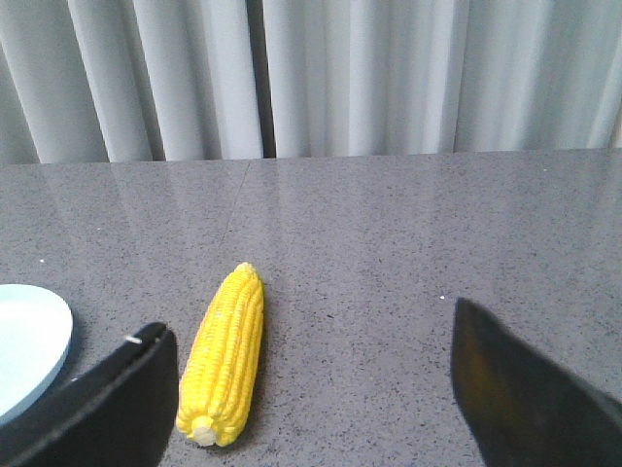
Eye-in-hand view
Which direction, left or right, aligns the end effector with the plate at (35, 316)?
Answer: Left, as far as I can tell.
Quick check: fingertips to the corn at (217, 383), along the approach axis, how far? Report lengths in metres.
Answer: About 0.159 metres along the axis.
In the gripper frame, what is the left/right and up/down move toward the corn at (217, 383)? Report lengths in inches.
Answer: Go 2.5 inches left and 5.4 inches down.
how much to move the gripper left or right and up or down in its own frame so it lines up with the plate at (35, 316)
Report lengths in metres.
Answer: You'd move 0.252 metres left and 0.163 metres down.
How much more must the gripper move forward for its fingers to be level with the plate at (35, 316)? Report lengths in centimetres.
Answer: 28.1 centimetres along the approach axis.
